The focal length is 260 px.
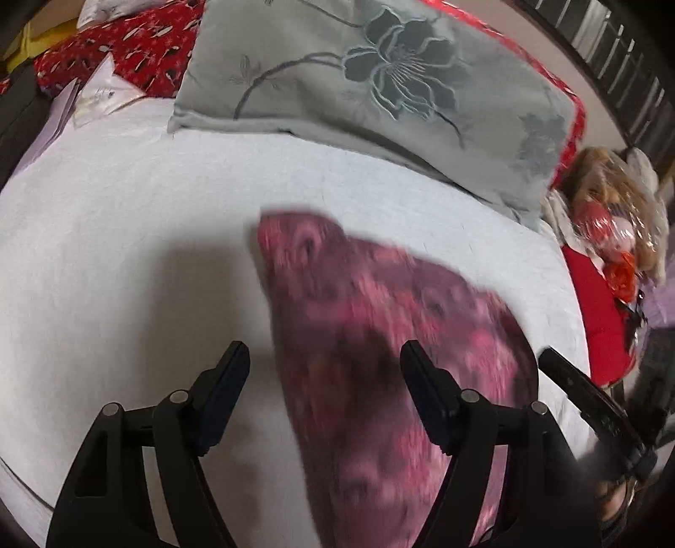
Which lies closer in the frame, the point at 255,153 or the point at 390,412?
the point at 390,412

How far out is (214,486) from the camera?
11.0 centimetres

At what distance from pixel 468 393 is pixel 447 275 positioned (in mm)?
128

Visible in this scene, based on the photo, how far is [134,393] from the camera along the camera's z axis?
0.12 meters

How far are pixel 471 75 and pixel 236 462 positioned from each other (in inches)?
18.19

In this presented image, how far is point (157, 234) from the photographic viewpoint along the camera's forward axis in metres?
0.18

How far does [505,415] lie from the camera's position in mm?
63

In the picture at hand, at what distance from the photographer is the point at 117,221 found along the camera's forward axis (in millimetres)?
178

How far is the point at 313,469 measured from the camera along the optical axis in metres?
0.13

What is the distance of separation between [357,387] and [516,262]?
32.8 cm

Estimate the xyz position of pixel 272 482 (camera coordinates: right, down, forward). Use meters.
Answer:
(-0.033, 0.126, 0.122)

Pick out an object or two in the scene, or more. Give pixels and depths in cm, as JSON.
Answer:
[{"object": "grey flowered pillow", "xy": [379, 84], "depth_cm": 24.6}]

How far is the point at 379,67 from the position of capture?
0.23m

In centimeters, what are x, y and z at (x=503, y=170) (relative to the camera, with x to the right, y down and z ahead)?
(28.0, -16.8, 31.7)

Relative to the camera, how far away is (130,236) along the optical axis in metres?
0.17

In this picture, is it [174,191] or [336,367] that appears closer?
[336,367]

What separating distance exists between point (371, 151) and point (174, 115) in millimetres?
277
